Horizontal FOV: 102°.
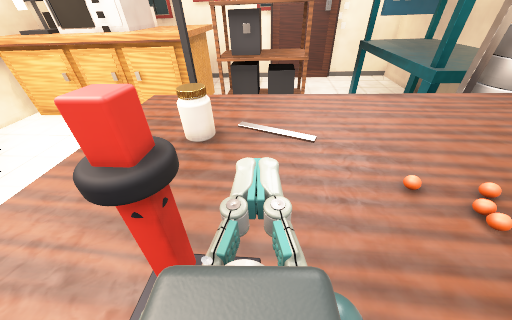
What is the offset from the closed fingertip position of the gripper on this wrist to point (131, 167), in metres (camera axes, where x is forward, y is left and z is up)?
(-0.043, 0.047, 0.008)

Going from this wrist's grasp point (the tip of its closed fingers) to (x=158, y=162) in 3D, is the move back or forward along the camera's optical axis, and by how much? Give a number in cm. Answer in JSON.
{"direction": "back", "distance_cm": 4.0}

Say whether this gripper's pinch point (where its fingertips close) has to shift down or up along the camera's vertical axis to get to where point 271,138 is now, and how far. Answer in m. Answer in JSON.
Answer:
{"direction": "up", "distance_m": 0.067}

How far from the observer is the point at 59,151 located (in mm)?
2043

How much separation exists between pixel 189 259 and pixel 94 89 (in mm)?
106

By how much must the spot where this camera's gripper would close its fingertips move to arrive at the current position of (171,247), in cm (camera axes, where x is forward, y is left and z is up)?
(-1.2, 4.5, -3.4)

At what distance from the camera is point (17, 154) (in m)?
2.03

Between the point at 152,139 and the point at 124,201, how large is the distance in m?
0.03

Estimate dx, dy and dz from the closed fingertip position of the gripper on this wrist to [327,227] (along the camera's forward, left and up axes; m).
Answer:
(0.198, -0.109, -0.093)

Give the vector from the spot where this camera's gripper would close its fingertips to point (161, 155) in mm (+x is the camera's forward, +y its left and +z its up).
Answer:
(-36, 39, 13)

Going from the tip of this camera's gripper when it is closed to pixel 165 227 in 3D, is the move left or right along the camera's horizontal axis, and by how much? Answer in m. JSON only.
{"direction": "left", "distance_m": 0.045}

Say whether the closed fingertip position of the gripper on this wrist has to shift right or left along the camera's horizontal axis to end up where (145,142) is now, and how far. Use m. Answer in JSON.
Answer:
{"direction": "left", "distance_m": 0.045}

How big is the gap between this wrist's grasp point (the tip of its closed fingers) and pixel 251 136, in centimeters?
43.7

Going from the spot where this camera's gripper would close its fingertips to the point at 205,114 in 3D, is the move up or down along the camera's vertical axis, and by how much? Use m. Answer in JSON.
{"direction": "up", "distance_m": 0.121}

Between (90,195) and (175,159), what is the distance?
1.23 inches

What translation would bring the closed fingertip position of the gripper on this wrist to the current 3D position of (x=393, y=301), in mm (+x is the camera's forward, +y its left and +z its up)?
(117, -156, -150)

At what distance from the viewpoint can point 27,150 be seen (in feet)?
6.82

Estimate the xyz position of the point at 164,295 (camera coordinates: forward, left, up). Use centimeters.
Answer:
(3.4, 1.5, -2.2)

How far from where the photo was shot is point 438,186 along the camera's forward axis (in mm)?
380

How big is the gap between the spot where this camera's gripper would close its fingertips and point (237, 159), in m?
0.35
